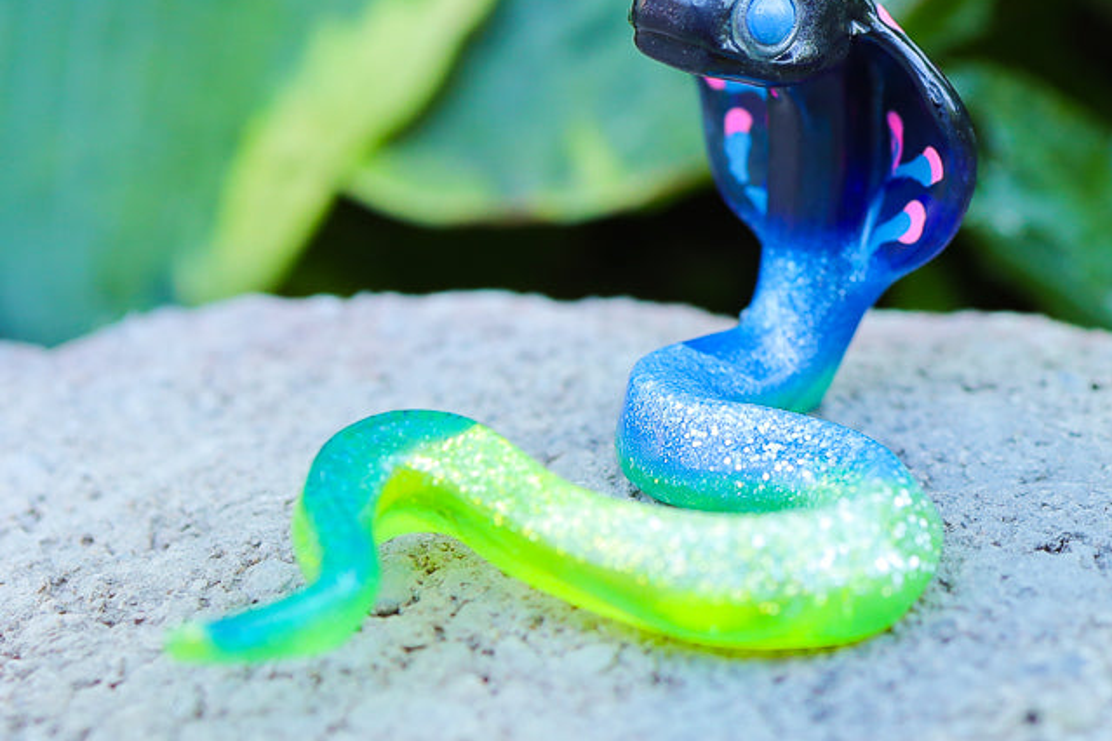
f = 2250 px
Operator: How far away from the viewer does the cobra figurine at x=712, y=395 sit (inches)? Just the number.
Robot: 6.5
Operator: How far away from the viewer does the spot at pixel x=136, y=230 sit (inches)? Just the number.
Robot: 8.8
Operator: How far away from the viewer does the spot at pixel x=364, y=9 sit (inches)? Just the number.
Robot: 8.6
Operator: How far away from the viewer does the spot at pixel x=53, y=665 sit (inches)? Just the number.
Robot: 5.9
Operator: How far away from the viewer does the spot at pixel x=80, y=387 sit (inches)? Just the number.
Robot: 7.7
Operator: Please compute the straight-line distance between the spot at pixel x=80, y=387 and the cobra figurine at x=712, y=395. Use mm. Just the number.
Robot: 61
